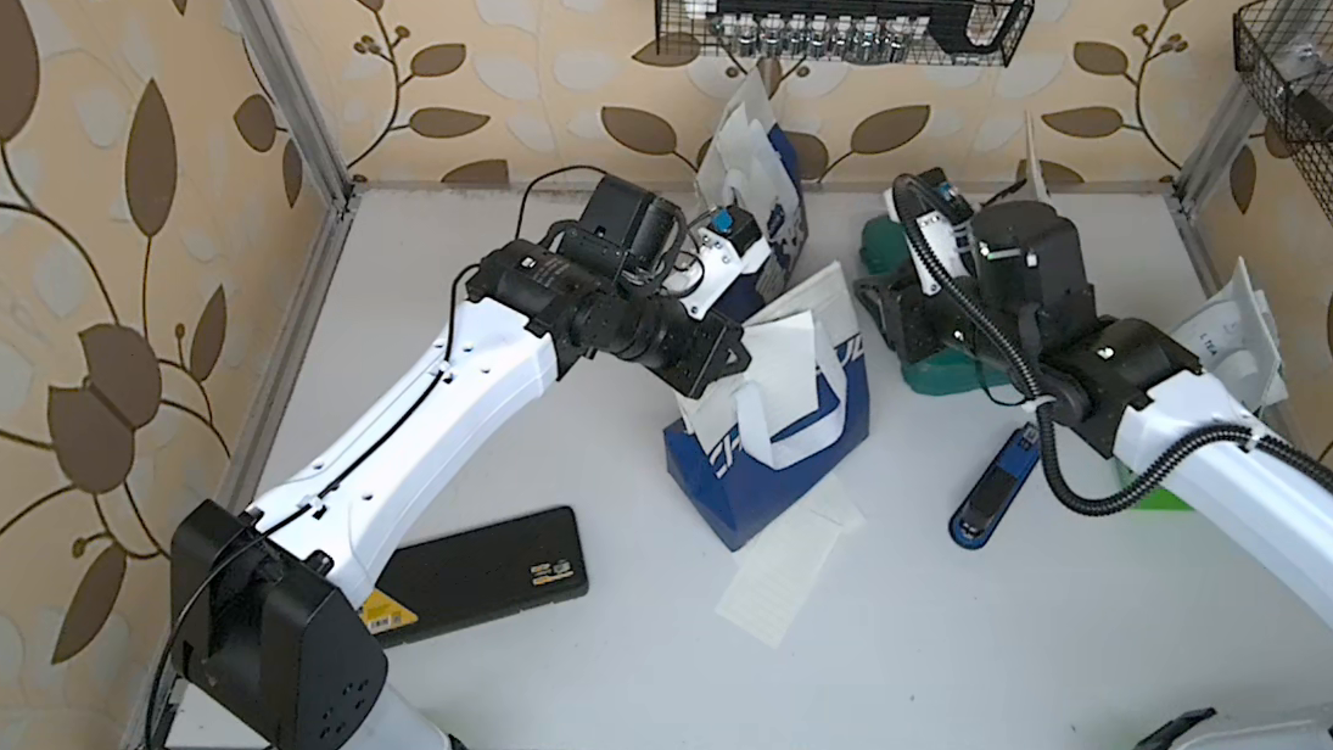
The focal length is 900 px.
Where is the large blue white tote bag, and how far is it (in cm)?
(749, 156), 100.8 cm
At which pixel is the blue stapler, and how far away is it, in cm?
(1006, 474), 92.2 cm
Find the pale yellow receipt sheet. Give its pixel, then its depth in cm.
(769, 575), 89.6 cm
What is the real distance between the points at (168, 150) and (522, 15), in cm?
40.5
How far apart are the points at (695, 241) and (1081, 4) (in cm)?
63.8
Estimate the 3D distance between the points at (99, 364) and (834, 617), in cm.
71.9
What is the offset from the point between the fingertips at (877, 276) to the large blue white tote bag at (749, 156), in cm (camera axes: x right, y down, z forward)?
-10.6, -13.6, 20.3
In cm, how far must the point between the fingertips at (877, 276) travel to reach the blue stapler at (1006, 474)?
28.1
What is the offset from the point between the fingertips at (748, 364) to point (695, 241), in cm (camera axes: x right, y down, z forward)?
-4.4, -10.3, -8.7
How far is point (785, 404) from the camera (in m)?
0.787
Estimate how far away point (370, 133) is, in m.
1.206
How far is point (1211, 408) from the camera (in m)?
0.531
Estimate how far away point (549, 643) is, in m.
0.866
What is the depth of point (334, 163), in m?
1.218
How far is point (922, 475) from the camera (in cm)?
95.1
